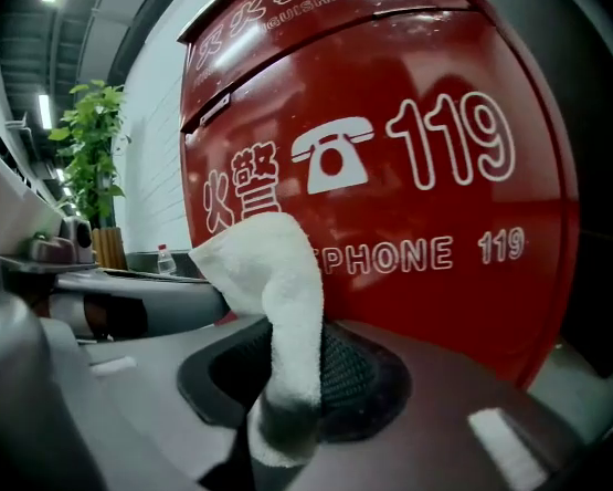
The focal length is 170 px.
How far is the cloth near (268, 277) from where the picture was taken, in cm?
It's about 9.6 cm away.
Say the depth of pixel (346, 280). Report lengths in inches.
About 3.9 in.
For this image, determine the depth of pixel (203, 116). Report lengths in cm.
Somewhere near 12.5 cm.
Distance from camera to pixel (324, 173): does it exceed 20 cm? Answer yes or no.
No
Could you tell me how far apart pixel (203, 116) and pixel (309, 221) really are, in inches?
6.3 in
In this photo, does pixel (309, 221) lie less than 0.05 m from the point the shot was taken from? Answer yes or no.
No
